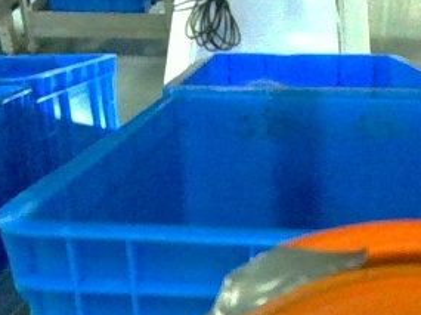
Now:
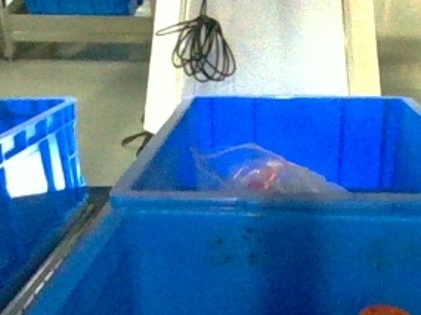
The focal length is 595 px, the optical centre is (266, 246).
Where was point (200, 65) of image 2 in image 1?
[210, 37]
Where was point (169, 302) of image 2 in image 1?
[206, 168]
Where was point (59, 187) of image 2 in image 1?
[102, 125]
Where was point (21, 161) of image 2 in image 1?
[76, 95]
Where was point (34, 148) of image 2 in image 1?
[85, 87]
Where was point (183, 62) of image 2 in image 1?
[195, 34]
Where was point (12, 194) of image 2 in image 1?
[71, 117]
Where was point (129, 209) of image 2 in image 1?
[177, 94]
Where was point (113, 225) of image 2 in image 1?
[165, 101]
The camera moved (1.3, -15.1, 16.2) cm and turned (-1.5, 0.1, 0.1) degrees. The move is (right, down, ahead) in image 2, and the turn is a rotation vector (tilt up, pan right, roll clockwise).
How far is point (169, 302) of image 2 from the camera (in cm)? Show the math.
In image 1: (206, 168)
Lens distortion: small
Without the rotation = (206, 168) rotated by (1.5, -0.1, -0.1) degrees = (205, 152)
Shift in y = 152 - 302 = -150 px
Pixels from centre = 152 - 246 = -94 px
Depth = (focal length × move down - pixels from centre × move ahead) / shift = (595 × (-15.1) - (-94) × 16.2) / (-150) = (-8984.5 - (-1522.8)) / (-150) = -7461.7 / (-150) = 49.7 cm
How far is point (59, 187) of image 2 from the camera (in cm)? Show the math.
In image 1: (102, 125)
Lens distortion: small
Without the rotation = (102, 125) rotated by (1.5, -0.1, -0.1) degrees = (100, 109)
Shift in y = 109 - 187 = -78 px
Pixels from centre = 109 - 246 = -137 px
Depth = (focal length × move down - pixels from centre × move ahead) / shift = (595 × (-15.1) - (-137) × 16.2) / (-78) = (-8984.5 - (-2219.4)) / (-78) = -6765.1 / (-78) = 86.7 cm
